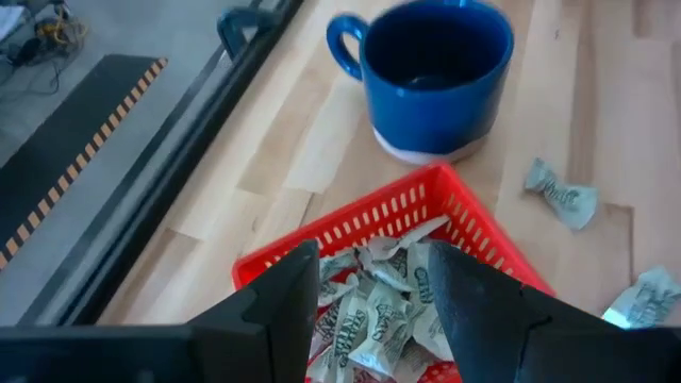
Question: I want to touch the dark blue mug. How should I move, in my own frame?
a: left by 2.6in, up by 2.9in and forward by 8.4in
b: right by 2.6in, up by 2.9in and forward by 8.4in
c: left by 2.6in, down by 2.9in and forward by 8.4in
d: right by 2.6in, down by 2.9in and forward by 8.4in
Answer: b

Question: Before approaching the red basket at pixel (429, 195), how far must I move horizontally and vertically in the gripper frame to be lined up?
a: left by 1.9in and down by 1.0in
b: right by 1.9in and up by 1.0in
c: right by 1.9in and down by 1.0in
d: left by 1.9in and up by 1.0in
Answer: c

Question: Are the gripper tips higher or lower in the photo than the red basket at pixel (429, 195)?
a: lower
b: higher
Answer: a

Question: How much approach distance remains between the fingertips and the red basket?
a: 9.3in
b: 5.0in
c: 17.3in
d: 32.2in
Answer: b

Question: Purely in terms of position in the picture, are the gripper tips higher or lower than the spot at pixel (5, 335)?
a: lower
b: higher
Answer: b

